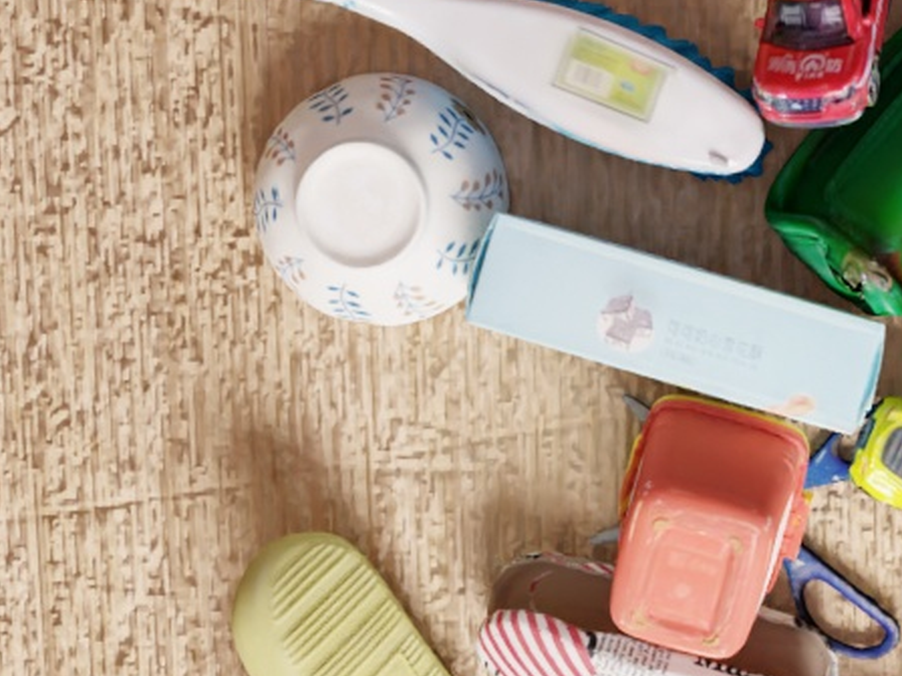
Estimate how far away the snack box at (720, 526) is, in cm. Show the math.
Edges: (740, 408), (672, 650)
Physical size ≈ 10.7 cm
Apparent size = √((740 - 672)² + (650 - 408)²) = 251 px
Focal length ≈ 1850 px
Depth = focal length × physical size / apparent size = 1850 × 10.7 / 251 = 78.9 cm
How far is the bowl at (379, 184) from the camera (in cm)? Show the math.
Edges: (251, 198), (508, 198)
Physical size ≈ 11.2 cm
Apparent size = 508 - 251 = 257 px
Depth = focal length × physical size / apparent size = 1850 × 11.2 / 257 = 80.6 cm
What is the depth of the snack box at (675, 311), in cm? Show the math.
Edges: (480, 266), (878, 385)
Physical size ≈ 17.8 cm
Apparent size = √((878 - 480)² + (385 - 266)²) = 415 px
Depth = focal length × physical size / apparent size = 1850 × 17.8 / 415 = 79.3 cm
